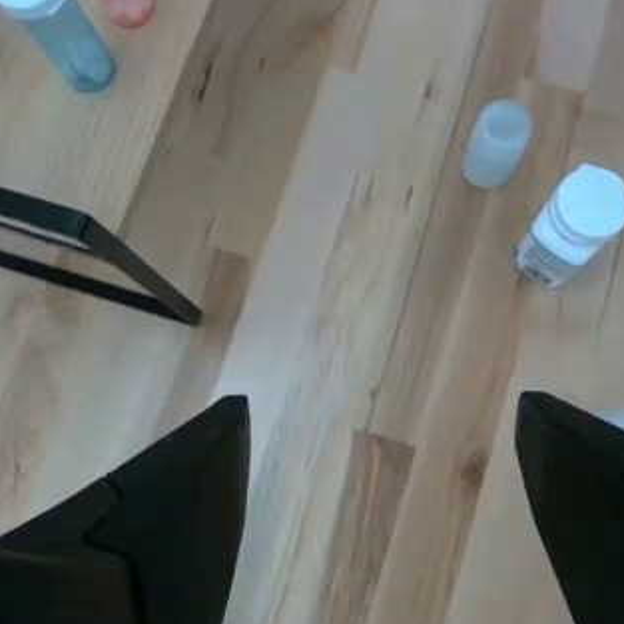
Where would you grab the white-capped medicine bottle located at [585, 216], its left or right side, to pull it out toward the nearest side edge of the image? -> Right
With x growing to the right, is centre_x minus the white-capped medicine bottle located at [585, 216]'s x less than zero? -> Yes
